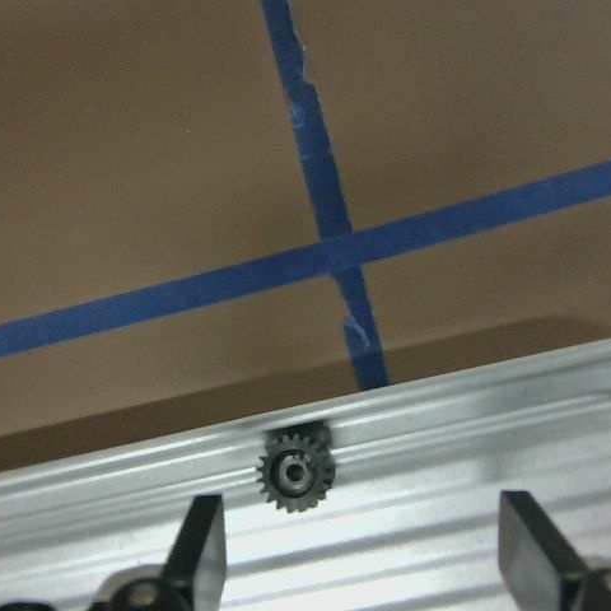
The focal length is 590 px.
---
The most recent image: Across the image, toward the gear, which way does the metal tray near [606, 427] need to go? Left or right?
left

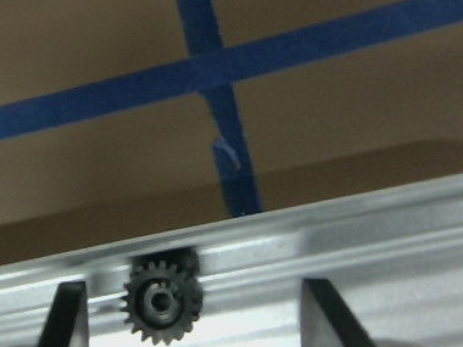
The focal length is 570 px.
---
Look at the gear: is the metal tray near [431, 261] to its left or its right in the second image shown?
right

